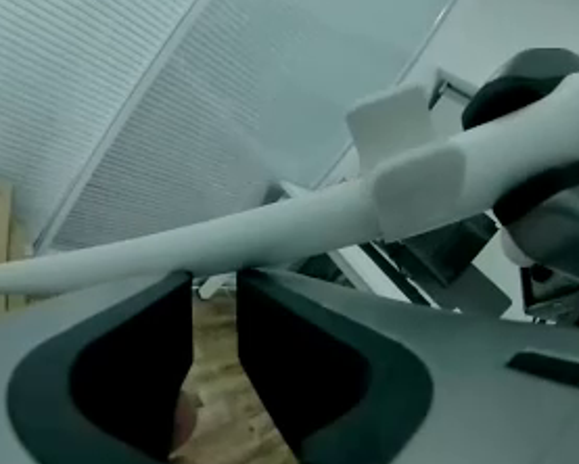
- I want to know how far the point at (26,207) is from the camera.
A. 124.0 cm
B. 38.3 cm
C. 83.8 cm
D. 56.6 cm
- C. 83.8 cm
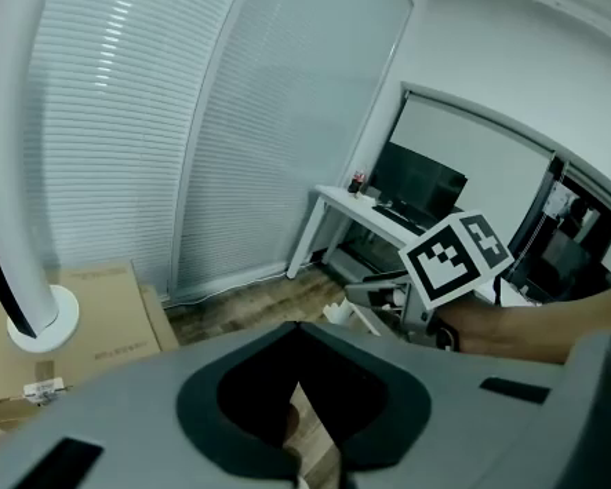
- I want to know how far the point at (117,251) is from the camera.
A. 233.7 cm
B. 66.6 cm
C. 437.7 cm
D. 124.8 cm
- B. 66.6 cm
